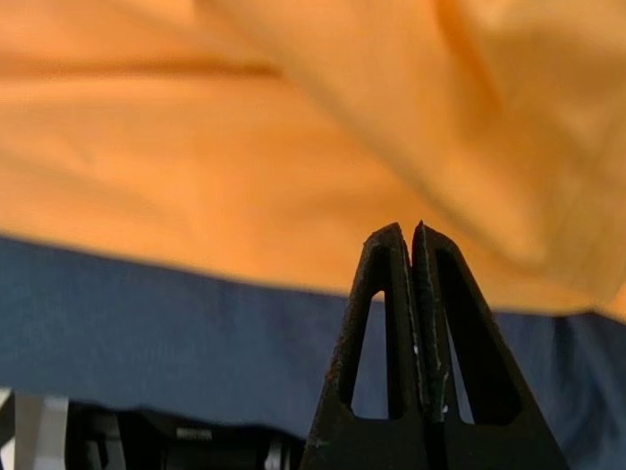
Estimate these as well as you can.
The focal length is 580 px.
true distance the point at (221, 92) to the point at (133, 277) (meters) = 0.08
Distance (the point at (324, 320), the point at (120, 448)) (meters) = 0.59
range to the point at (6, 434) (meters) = 0.71
